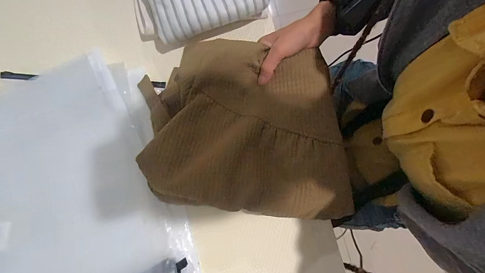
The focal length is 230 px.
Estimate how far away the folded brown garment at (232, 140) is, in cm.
33.9
